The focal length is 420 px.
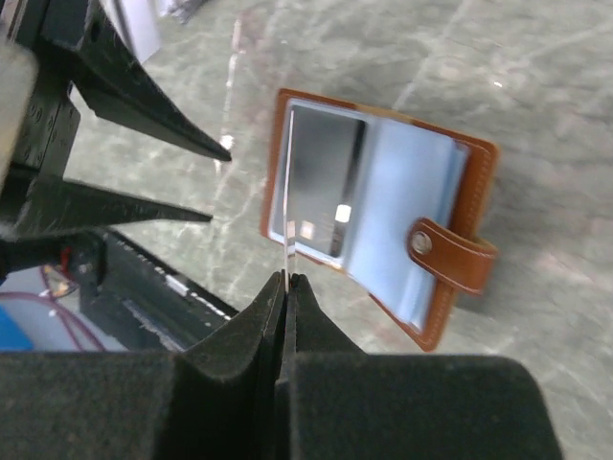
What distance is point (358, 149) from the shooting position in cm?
23.7

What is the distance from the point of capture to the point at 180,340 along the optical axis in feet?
1.283

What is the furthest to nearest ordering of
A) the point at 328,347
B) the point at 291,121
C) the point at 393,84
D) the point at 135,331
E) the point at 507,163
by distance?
1. the point at 135,331
2. the point at 291,121
3. the point at 393,84
4. the point at 507,163
5. the point at 328,347

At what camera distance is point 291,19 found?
0.259 meters

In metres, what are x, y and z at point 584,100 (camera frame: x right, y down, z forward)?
(0.122, -0.057, 0.180)

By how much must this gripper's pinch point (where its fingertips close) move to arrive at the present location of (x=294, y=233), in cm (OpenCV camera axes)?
(-0.2, -1.6, 13.1)

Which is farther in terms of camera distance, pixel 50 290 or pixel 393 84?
pixel 50 290

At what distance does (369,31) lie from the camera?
231mm

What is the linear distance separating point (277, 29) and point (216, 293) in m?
0.210

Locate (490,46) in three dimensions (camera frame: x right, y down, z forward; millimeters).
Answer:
(88, -88, 198)

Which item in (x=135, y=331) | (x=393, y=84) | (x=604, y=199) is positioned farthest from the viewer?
(x=135, y=331)

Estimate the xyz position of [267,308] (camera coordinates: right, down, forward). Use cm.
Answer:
(-1.0, 2.0, 10.5)

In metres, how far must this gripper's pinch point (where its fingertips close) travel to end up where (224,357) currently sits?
0.077

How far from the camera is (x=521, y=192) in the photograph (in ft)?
0.662

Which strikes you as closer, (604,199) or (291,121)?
(604,199)

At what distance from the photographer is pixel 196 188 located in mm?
341

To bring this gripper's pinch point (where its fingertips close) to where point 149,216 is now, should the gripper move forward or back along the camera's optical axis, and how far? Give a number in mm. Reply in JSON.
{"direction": "forward", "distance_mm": 49}

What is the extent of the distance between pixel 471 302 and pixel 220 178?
0.656ft

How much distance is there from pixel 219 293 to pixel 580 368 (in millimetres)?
254

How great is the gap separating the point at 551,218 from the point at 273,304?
155 mm

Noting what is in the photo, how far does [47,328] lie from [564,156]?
632 mm

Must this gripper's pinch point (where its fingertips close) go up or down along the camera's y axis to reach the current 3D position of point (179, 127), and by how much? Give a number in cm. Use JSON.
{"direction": "up", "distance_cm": 6.8}

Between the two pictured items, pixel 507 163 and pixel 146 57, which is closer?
pixel 507 163

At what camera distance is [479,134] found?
208 millimetres

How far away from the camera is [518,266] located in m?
0.209

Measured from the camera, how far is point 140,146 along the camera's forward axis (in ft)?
1.236
